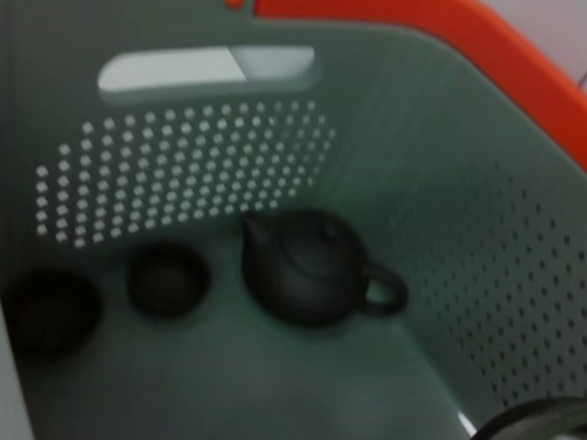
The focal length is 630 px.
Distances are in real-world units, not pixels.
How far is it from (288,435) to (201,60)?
30.7cm

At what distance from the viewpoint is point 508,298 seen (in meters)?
0.337

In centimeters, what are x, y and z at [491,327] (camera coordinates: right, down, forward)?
(10.9, 5.9, 35.1)

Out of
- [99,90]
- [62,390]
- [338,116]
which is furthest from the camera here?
[338,116]

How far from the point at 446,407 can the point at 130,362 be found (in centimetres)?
18.3

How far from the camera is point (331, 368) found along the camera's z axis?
37.2 cm

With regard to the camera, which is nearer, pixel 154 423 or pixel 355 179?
pixel 154 423

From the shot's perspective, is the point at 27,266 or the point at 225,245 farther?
the point at 225,245

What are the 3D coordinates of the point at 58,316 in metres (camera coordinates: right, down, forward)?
(-0.122, 0.050, 0.334)

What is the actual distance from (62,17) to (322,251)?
18.6 cm

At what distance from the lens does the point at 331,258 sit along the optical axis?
0.363 metres

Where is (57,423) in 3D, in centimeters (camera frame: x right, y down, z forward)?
(-11.3, 9.7, 30.9)

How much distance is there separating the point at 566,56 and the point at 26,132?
0.250 m

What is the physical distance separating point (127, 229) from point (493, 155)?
199 millimetres

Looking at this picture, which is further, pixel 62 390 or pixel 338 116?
pixel 338 116

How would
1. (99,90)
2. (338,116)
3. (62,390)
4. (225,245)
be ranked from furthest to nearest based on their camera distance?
(225,245)
(338,116)
(62,390)
(99,90)

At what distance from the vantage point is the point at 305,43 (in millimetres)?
306

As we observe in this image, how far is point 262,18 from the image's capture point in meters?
0.284

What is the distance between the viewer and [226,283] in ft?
1.270

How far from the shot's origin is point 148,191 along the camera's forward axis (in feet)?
1.110

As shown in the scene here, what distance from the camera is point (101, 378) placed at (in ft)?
1.081

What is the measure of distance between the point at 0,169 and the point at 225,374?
0.159 m

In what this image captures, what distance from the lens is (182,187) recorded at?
34.8cm
